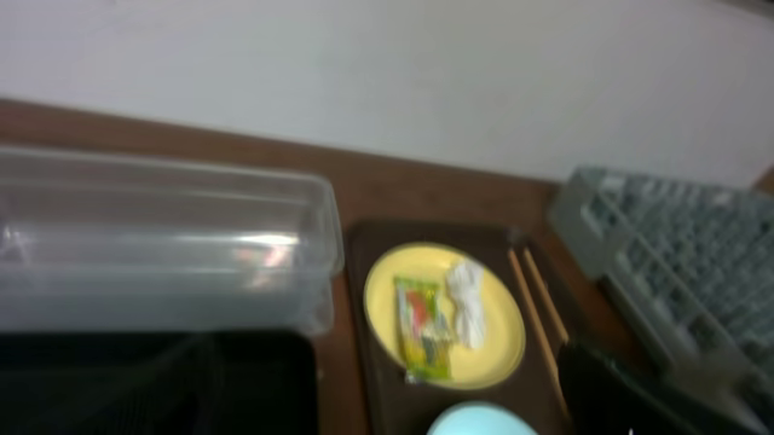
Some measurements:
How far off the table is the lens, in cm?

35

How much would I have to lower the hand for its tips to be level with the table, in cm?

27

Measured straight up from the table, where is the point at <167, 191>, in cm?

7

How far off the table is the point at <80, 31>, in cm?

12

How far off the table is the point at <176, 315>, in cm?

4

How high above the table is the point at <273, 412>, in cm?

0

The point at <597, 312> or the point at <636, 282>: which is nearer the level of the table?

point at <597, 312>

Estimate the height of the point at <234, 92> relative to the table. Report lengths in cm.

7

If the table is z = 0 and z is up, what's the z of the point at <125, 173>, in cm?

9

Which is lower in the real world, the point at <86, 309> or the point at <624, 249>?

point at <86, 309>

